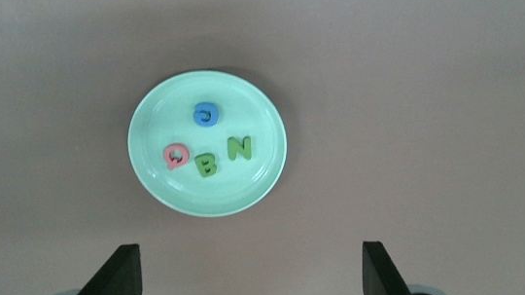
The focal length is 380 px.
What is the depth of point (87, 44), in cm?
45.3
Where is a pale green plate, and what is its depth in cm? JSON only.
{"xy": [226, 176], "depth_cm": 51.1}
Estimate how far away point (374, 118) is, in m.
0.495
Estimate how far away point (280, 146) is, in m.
0.483
